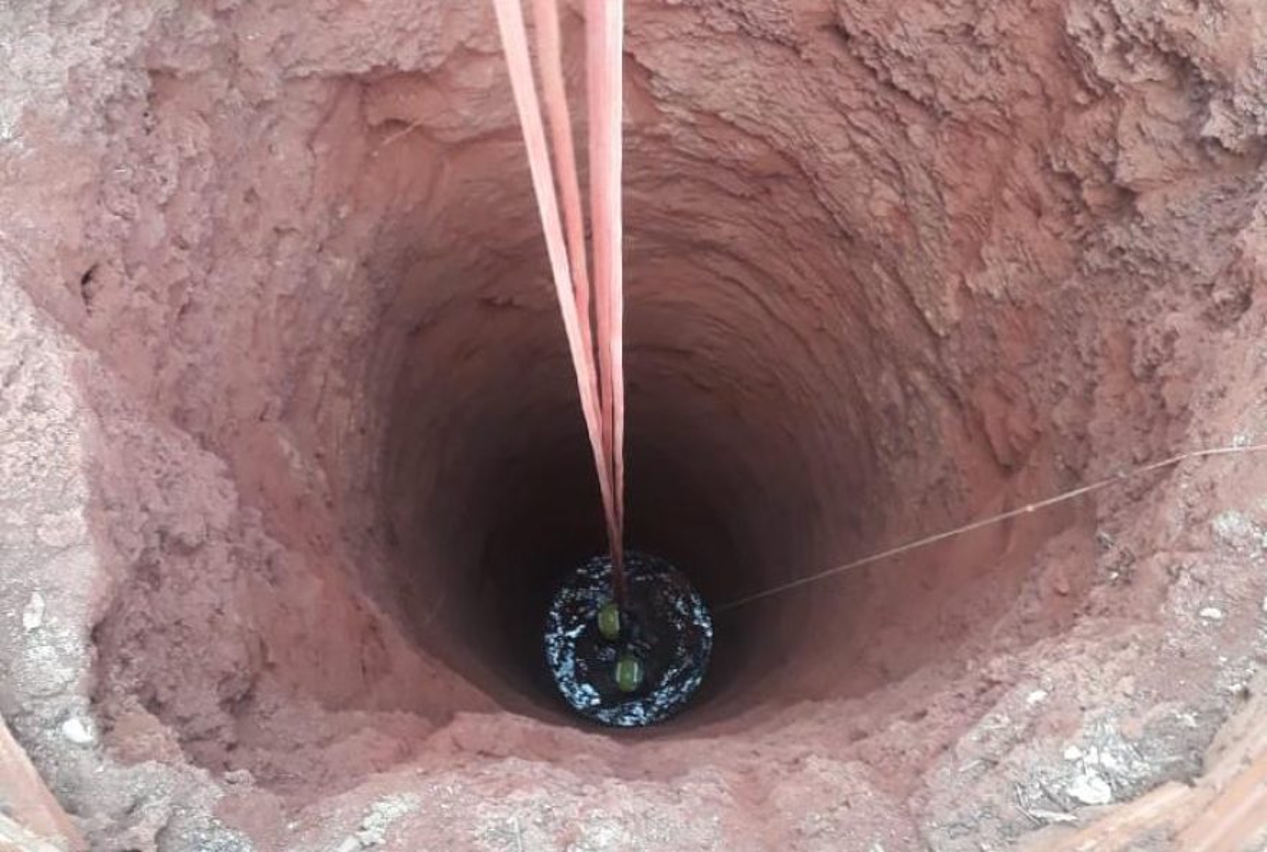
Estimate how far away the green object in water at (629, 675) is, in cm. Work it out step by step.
Edges: (629, 653), (629, 692)
Physical size ≈ 23.5 cm
Size in pixels = 692 - 653 = 39 px
Focal length ≈ 1080 px
Distance from the camera = focal length · physical size / size in pixels = 1080 · 23.5 / 39 = 650.8 cm
